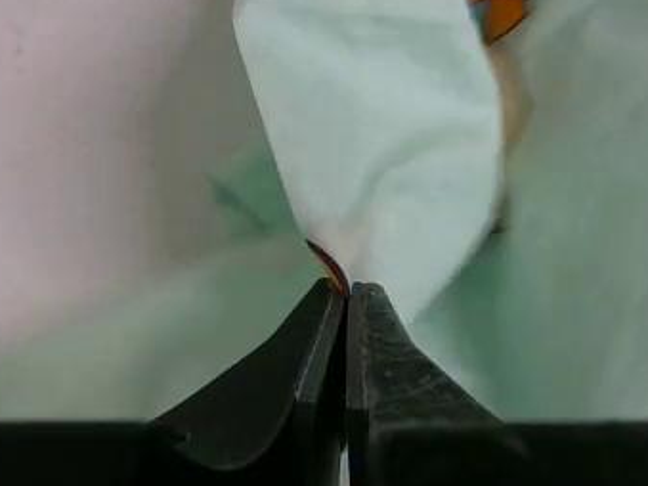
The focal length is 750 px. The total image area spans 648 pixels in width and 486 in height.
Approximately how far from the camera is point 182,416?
0.084 metres

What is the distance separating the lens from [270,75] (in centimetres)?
19.4

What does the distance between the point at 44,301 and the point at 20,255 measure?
0.044 feet

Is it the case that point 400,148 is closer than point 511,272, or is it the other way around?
point 400,148

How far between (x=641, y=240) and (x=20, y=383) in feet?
0.615

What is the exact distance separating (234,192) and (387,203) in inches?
1.67

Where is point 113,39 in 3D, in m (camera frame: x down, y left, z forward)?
(-0.055, 0.056, 0.203)

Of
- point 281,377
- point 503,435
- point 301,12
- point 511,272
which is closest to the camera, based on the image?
point 503,435

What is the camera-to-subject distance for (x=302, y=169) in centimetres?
19.8

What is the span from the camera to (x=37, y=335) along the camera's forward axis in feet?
0.649

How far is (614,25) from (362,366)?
19.2cm

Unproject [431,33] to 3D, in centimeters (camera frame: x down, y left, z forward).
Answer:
(-6.0, -3.1, 21.0)

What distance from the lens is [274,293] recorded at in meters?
0.210

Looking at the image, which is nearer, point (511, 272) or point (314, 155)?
point (314, 155)

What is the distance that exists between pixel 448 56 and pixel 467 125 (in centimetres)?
2.1

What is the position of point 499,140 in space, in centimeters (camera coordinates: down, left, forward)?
(-3.2, -5.5, 22.9)

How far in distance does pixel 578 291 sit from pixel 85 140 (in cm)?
15.2

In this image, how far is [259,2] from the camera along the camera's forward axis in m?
0.193

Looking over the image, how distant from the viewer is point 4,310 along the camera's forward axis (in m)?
0.196

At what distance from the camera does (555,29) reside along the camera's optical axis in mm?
239

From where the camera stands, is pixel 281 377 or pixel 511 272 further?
pixel 511 272

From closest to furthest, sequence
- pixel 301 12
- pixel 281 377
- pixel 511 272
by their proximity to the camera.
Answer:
pixel 281 377
pixel 301 12
pixel 511 272

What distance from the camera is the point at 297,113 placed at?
0.646 feet
